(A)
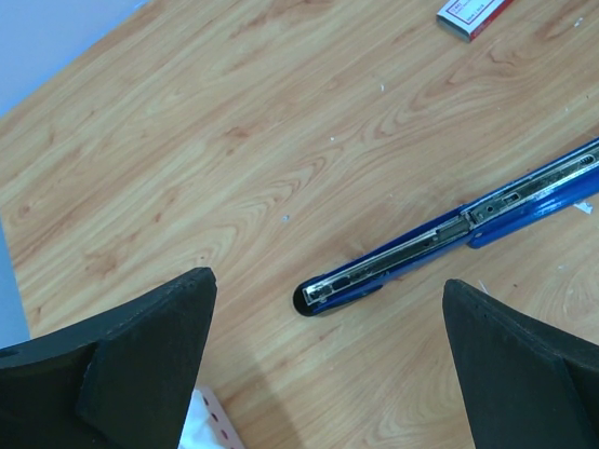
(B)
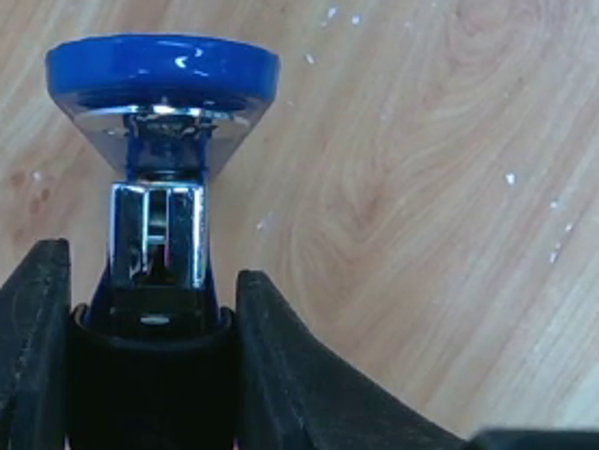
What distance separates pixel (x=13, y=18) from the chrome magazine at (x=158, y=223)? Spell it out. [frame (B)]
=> One hundred seventy-four millimetres
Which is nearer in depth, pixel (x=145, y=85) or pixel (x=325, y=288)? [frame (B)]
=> Pixel (x=145, y=85)
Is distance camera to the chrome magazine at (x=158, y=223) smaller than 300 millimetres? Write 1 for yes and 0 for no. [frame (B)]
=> 1
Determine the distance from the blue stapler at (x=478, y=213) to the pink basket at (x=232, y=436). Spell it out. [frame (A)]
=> Two hundred forty-seven millimetres
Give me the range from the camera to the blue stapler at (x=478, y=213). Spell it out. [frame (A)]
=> Two hundred ninety-four millimetres
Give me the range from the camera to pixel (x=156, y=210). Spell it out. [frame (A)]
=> Four hundred twenty-seven millimetres
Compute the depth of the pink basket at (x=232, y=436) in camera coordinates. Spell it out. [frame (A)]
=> Three hundred twenty millimetres
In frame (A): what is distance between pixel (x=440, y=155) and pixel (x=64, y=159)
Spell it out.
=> Four hundred eleven millimetres
